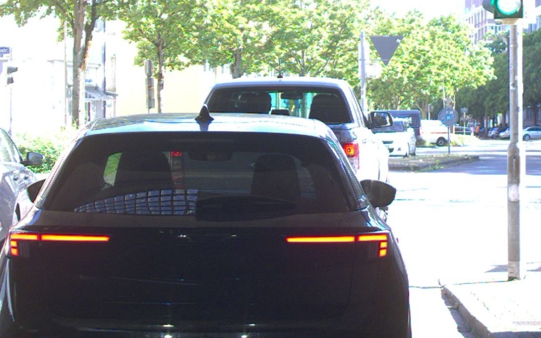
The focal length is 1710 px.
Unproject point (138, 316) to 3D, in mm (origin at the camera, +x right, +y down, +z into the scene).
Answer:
(-504, 562, 6552)

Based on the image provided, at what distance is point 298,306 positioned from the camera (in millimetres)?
6563

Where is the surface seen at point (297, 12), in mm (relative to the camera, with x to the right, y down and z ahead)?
(1201, -6787, 74340)

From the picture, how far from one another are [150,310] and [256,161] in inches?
30.5

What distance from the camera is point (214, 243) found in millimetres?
6591

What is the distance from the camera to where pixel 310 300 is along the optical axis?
6.56 meters

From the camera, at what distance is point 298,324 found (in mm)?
6581

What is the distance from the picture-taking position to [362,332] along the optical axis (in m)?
6.65

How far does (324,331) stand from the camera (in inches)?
261

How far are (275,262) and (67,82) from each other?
6582 cm

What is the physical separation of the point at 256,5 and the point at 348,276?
187 feet

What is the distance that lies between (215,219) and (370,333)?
29.3 inches

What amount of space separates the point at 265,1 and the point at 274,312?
221 feet

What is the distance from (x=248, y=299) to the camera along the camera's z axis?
259 inches

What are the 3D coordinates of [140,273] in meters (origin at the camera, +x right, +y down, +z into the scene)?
(-0.51, 0.41, 6.76)

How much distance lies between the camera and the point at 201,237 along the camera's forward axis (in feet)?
21.7

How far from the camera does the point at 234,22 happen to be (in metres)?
65.9

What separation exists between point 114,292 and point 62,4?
5346 centimetres
